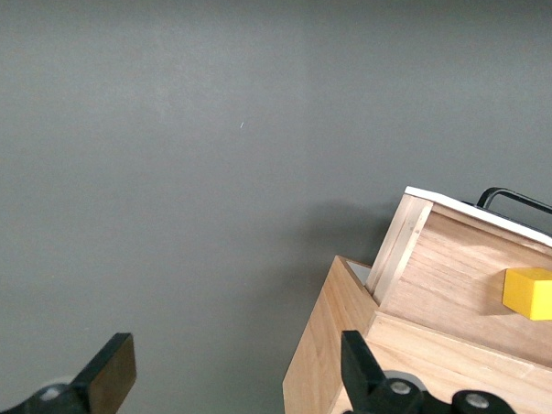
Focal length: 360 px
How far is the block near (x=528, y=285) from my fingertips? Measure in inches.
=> 16.2 inches
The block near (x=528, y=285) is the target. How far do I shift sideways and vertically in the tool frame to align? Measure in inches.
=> 12.8 inches to the right / 1.4 inches down
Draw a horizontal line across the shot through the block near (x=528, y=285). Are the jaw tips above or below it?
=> below
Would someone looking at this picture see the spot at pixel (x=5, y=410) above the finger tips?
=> no
